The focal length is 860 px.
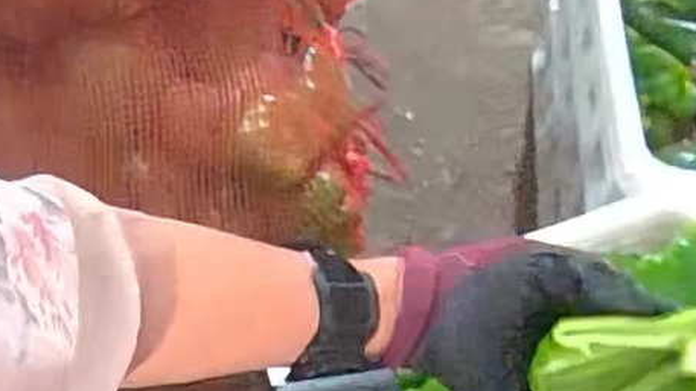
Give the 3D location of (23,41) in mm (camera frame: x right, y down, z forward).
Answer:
(-254, -121, 653)

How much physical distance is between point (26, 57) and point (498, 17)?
2.162 feet

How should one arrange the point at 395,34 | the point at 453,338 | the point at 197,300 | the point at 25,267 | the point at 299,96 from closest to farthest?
the point at 25,267, the point at 197,300, the point at 453,338, the point at 299,96, the point at 395,34

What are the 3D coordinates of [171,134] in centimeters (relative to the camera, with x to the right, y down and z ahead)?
(-14.4, -5.0, 68.9)

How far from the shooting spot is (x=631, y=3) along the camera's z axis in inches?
32.06

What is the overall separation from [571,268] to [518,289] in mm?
29

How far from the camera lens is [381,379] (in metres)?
0.439

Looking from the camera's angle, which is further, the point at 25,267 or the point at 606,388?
the point at 606,388

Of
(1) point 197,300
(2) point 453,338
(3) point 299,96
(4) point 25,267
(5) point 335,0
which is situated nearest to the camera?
(4) point 25,267

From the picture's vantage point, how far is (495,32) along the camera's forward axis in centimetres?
112.1

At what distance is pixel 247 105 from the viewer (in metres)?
0.688

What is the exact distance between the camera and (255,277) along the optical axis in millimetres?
421

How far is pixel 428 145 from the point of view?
1037 mm

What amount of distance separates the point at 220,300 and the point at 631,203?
1.203 feet

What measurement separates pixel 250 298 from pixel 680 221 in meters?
0.362

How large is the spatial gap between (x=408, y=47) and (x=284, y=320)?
0.721m

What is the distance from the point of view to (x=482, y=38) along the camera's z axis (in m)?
1.110

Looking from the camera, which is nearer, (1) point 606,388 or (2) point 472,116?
(1) point 606,388

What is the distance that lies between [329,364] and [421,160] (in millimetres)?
610

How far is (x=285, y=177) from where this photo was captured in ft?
2.304

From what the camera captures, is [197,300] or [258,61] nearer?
[197,300]

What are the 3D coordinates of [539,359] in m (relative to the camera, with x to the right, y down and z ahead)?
(0.098, 0.085, 0.454)

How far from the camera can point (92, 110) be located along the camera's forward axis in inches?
26.69
